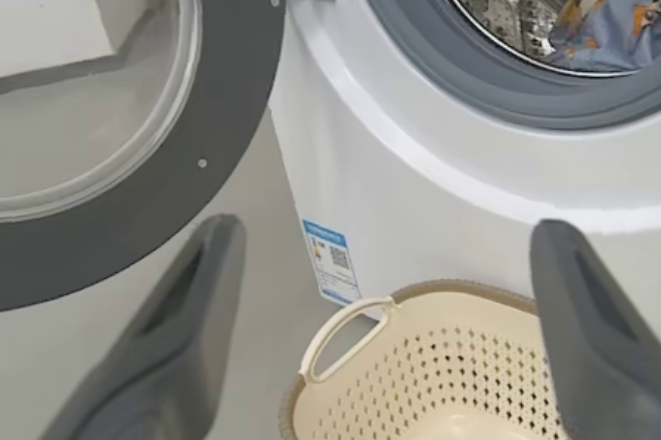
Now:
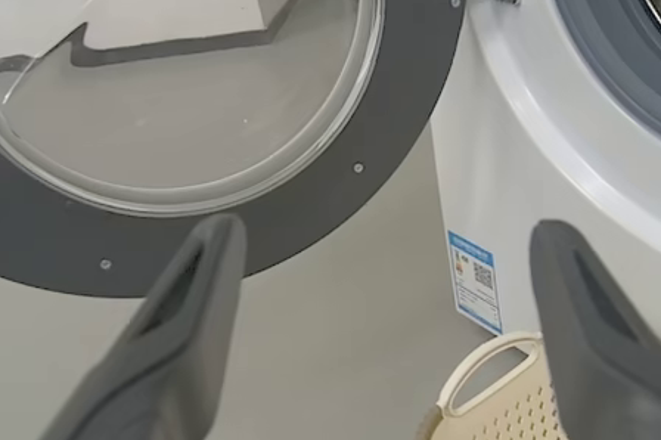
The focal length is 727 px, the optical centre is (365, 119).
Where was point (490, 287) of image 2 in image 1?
[347, 267]
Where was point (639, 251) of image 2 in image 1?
[463, 210]
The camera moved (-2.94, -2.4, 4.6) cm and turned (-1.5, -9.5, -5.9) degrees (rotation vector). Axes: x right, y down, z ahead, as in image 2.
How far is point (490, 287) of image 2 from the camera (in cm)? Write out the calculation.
Same point in image 1: (347, 267)
Lens distortion: small
With the camera's turn undone = (347, 267) rotated by (1.5, 9.5, 5.9) degrees = (454, 252)
Parallax in x = 454 - 490 = -36 px
Pixels from centre = 454 - 365 = 89 px
Depth = (focal length · move right - pixels from centre · move ahead) / parallax = (727 · (-2.94) - 89 · 4.6) / (-36) = (-2137.38 - 409.4) / (-36) = -2546.78 / (-36) = 70.7 cm
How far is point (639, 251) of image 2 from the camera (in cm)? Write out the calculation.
Same point in image 1: (463, 210)
Lens distortion: small
With the camera's turn undone = (463, 210) rotated by (1.5, 9.5, 5.9) degrees = (580, 210)
Parallax in x = 580 - 639 = -59 px
Pixels from centre = 580 - 365 = 215 px
Depth = (focal length · move right - pixels from centre · move ahead) / parallax = (727 · (-2.94) - 215 · 4.6) / (-59) = (-2137.38 - 989) / (-59) = -3126.38 / (-59) = 53.0 cm
